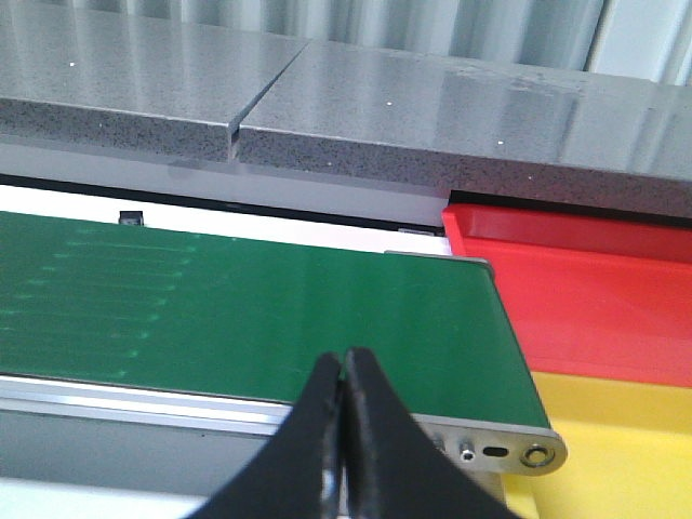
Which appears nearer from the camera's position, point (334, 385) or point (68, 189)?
point (334, 385)

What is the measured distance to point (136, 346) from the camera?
268mm

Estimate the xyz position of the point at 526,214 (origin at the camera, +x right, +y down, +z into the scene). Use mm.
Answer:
(185, -32, 538)

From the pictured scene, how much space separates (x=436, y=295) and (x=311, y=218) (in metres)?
0.258

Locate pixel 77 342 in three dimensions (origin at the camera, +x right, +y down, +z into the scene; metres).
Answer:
(-0.131, 0.047, 0.266)

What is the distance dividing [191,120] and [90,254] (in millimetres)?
211

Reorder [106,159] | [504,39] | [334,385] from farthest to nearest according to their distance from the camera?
[504,39] > [106,159] > [334,385]

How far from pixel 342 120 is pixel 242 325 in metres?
0.332

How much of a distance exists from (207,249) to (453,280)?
16.5 centimetres

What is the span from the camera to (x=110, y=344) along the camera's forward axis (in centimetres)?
26.7

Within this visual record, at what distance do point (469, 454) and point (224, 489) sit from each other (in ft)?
0.673

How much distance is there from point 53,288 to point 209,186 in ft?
0.893

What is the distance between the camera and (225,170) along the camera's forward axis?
546mm

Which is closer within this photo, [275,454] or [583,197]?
[275,454]

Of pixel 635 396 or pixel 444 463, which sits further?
pixel 635 396

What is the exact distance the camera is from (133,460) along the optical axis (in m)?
0.264

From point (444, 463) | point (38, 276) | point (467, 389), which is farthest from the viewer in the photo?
point (38, 276)

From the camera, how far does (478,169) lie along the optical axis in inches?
20.17

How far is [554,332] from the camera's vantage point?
1.408 ft

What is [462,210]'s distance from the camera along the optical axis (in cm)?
53.9

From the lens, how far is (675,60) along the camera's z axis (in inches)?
39.73

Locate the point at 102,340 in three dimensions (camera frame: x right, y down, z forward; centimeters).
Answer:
(-12.1, 4.7, 27.0)

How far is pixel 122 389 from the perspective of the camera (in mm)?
244
